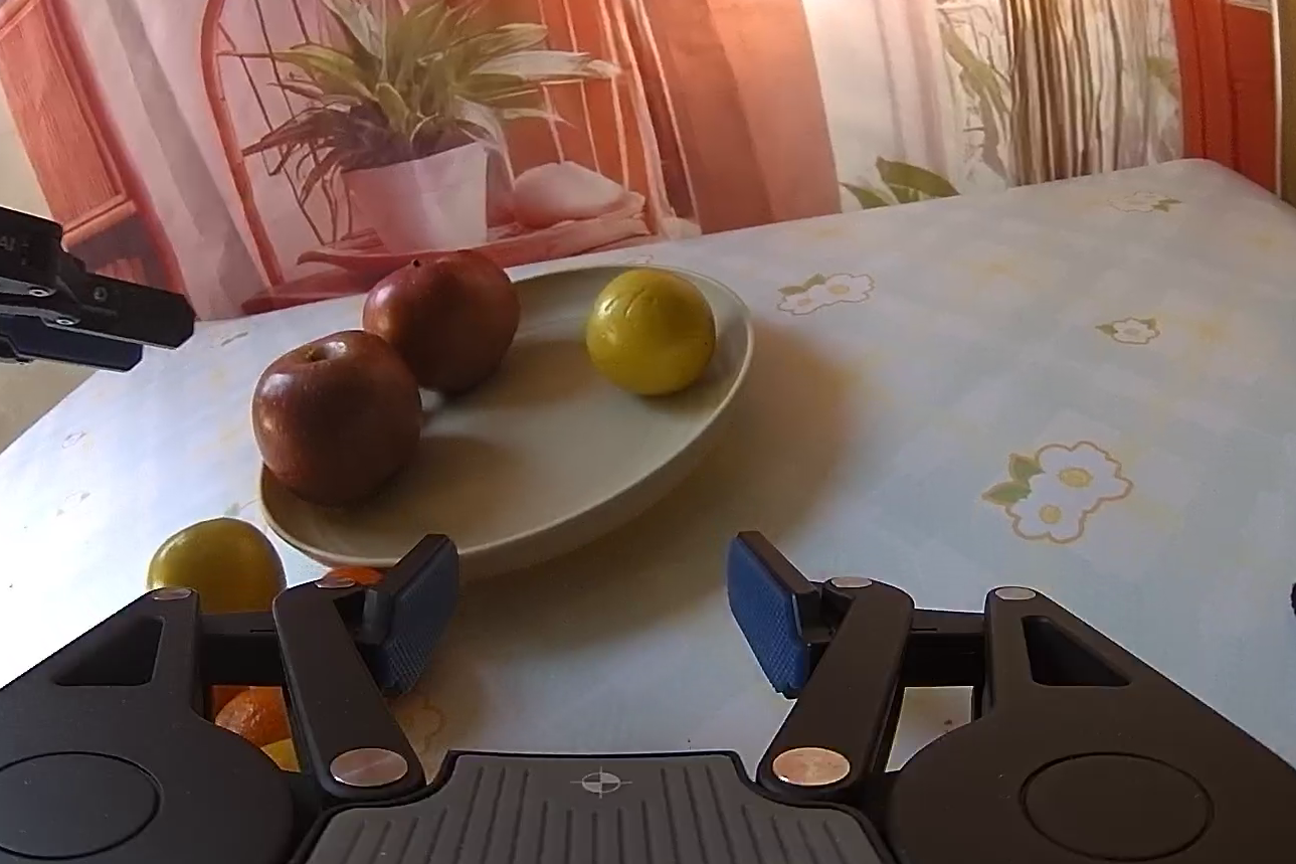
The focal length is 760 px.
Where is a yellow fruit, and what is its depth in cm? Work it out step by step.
Location: (652, 328)
Edges: (593, 308), (711, 355)
Size in the image = √((711 - 593)² + (355 - 308)²) = 127 px
Real size ≈ 4.6 cm
Distance from the camera = focal length × real size / size in the image = 760 × 4.6 / 127 = 27.5 cm
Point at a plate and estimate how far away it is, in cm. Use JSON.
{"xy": [539, 460], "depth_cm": 27.3}
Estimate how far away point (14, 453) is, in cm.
47.3
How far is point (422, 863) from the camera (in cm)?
4.6
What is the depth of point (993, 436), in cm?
21.8
